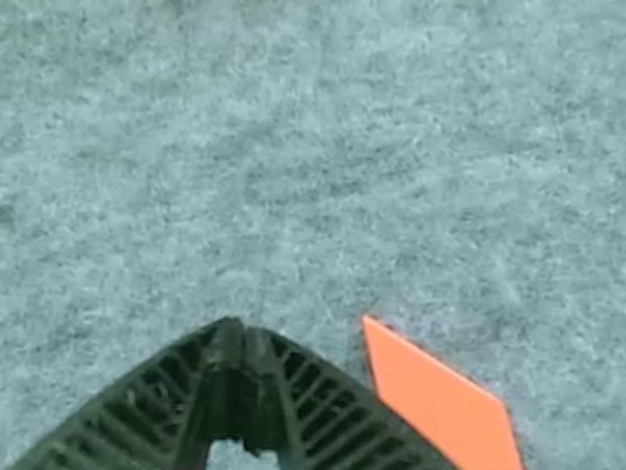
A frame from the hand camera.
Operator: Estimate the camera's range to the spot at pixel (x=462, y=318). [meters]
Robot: 0.17 meters from the camera.
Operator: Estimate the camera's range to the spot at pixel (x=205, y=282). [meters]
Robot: 0.18 meters from the camera.
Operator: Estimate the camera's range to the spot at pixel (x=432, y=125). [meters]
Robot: 0.18 meters from the camera.
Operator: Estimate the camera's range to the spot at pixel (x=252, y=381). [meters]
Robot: 0.12 meters from the camera.
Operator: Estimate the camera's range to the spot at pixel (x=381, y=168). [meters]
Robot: 0.18 meters from the camera.
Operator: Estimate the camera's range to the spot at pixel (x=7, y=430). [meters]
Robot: 0.17 meters from the camera.
